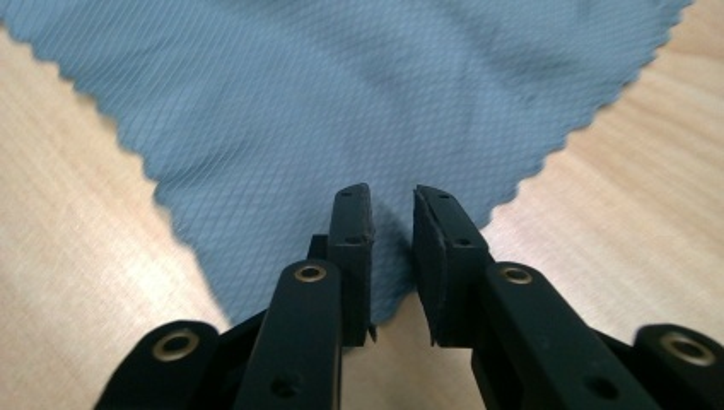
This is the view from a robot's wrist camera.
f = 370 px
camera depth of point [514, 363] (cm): 5
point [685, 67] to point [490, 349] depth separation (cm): 7
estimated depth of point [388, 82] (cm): 13
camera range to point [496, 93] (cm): 13
